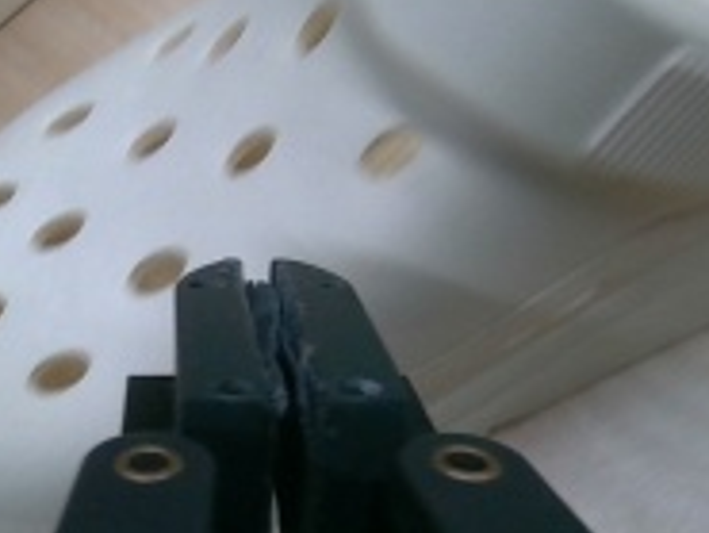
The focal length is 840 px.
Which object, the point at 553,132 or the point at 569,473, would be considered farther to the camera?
the point at 569,473

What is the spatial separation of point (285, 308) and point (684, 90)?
0.217ft

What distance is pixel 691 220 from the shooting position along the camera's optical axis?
0.155 metres

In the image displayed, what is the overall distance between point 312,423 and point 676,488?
12.0 centimetres

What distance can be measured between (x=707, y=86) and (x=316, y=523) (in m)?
0.084

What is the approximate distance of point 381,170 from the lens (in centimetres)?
13.0

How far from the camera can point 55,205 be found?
0.506 feet

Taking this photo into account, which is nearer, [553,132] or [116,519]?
[116,519]

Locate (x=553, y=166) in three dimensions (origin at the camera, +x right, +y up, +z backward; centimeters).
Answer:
(2.9, 1.5, -13.6)

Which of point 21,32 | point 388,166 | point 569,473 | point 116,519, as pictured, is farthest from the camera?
point 21,32

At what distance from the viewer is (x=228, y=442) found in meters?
0.076

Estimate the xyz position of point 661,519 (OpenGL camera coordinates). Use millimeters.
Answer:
(57, -49, -172)

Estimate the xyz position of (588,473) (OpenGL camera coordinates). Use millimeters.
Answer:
(45, -41, -176)

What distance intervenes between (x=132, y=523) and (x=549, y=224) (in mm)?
99

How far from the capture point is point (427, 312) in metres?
0.132

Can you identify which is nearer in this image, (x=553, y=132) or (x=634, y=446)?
(x=553, y=132)

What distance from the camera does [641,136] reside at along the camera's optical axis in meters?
0.131

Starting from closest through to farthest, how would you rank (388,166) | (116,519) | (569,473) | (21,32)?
1. (116,519)
2. (388,166)
3. (569,473)
4. (21,32)

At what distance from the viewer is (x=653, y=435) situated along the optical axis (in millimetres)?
179

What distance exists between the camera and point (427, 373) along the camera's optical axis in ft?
0.475

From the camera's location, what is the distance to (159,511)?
63mm

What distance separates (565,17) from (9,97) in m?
0.168

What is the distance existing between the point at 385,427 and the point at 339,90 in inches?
2.92
